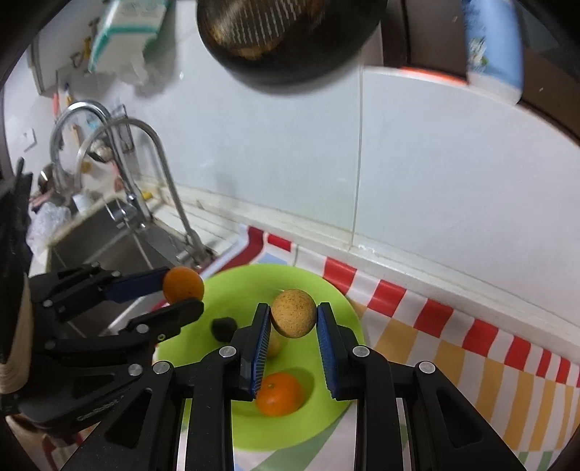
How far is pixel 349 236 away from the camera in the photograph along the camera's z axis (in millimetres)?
264

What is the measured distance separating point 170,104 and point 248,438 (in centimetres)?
48.9

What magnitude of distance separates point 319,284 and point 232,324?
4.22 inches

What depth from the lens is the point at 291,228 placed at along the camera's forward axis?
11.90 inches

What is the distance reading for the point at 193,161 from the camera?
0.360 m

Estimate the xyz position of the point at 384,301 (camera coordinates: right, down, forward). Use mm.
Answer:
(107, 61, 242)

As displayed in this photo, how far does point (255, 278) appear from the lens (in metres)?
0.274

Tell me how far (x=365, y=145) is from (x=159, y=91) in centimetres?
40.3

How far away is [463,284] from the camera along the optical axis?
0.644 feet

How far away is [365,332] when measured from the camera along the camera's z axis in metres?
0.222

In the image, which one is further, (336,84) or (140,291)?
(336,84)

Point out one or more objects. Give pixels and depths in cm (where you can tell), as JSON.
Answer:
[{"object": "tan speckled round fruit", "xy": [293, 312], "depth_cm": 10.9}, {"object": "dark fruit", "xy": [224, 328], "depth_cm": 20.9}, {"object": "green plate", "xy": [326, 416], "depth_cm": 14.5}, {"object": "soap bottle", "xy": [493, 47]}, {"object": "striped cloth", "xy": [452, 347], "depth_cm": 18.7}]

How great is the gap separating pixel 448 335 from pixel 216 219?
15.84 inches

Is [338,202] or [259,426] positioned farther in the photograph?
[338,202]

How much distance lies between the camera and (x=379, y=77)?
0.137 metres

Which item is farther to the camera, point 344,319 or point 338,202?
point 338,202

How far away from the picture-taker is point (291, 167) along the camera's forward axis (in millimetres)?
253

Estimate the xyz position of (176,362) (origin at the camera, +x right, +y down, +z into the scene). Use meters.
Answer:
(-0.122, 0.118, 0.188)
